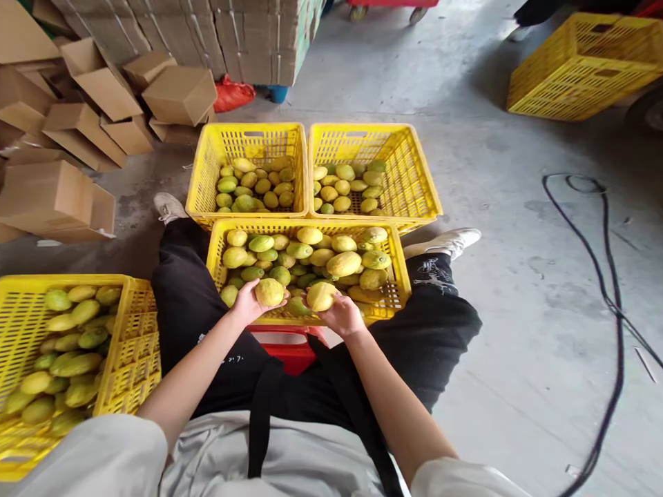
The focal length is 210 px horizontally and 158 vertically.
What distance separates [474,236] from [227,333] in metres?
0.89

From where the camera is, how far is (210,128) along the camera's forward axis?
0.63m

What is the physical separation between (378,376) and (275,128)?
35.89 inches

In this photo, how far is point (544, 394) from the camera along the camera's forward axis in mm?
889

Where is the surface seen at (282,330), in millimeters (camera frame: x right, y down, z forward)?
(-147, 318, 614)

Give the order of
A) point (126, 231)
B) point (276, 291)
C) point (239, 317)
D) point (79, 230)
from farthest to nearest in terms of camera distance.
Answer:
point (126, 231) > point (79, 230) > point (276, 291) > point (239, 317)

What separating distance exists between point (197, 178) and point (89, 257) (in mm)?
658

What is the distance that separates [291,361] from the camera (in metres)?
0.40

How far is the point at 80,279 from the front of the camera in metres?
0.41

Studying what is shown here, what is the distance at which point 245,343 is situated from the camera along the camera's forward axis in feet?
1.24

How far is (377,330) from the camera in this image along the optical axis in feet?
1.54

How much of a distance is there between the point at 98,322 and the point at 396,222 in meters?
0.95

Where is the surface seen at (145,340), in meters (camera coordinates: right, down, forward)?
(-0.515, 0.349, 0.475)

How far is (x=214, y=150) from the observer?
0.72 meters

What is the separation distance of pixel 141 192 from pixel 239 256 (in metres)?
0.69

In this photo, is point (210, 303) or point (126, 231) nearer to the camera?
point (210, 303)

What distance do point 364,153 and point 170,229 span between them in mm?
813

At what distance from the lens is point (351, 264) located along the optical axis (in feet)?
1.86

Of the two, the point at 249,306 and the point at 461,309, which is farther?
the point at 461,309

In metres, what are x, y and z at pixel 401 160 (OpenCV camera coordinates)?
(0.219, -0.402, 0.852)

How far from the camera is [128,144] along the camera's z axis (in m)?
0.73

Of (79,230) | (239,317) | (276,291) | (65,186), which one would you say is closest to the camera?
(239,317)
